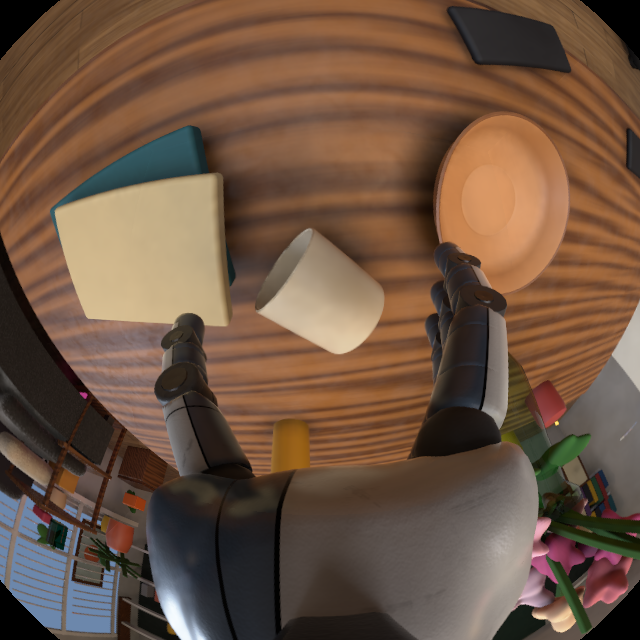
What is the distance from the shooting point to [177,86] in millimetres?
135

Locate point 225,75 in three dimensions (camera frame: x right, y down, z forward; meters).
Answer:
(-0.087, -0.226, 0.138)

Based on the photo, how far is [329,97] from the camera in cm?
16.2

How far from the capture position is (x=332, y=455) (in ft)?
1.803

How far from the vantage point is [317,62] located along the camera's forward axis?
138 mm

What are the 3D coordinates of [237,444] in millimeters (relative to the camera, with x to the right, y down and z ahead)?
(-27, 40, 71)

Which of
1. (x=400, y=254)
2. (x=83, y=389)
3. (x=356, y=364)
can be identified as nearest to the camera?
(x=400, y=254)

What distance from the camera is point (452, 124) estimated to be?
172 mm

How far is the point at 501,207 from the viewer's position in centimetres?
21.6

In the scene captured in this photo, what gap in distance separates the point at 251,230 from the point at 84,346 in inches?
15.90

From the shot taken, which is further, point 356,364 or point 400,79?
point 356,364

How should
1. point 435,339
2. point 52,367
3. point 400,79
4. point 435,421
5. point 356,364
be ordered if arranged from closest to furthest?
point 435,421 < point 435,339 < point 400,79 < point 356,364 < point 52,367

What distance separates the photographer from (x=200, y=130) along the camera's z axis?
0.156 m

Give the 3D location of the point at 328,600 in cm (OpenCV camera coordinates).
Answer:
(0.1, 3.1, 1.5)

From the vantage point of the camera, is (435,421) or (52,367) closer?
(435,421)

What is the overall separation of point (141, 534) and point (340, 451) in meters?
3.581

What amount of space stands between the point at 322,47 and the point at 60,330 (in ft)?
1.938

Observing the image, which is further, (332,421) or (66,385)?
(66,385)

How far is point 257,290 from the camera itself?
0.911 ft

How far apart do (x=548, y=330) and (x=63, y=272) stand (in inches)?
34.15

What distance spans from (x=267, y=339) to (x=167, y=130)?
10.95 inches

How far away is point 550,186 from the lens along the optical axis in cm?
17.0

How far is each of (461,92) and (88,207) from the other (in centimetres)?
37.9
